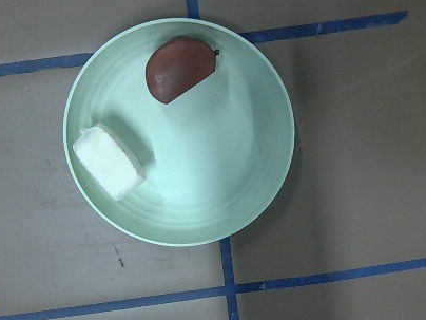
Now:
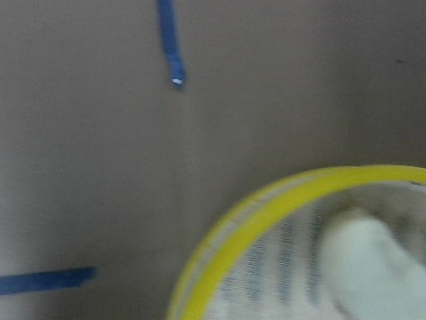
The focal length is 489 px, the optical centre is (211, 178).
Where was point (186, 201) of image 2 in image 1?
out of view
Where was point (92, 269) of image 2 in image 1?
[410, 12]
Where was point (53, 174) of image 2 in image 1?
out of view
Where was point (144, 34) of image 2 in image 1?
out of view
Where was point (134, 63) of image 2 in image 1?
out of view
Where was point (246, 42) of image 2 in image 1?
out of view
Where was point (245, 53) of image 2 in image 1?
out of view
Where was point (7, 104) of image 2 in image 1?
out of view
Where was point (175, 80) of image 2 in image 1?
out of view
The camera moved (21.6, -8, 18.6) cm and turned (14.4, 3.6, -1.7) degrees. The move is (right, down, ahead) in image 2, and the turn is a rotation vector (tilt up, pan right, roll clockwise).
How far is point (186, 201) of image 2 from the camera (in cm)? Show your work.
In image 1: out of view, so can't triangulate
Depth ≈ 28.0 cm
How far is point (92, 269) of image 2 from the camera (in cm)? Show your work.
In image 1: (410, 12)
Lens distortion: small
Corrected for the turn = (410, 12) rotated by (-14.4, -3.6, 1.7) degrees = (369, 148)
Disparity in x = 369 - 92 = 277 px
Pixels from centre = 369 - 211 = 158 px
Depth = (focal length × move right - pixels from centre × move ahead) / disparity = (489 × 21.6 - 158 × 18.6) / 277 = (10562.4 - 2938.8) / 277 = 7623.6 / 277 = 27.5 cm
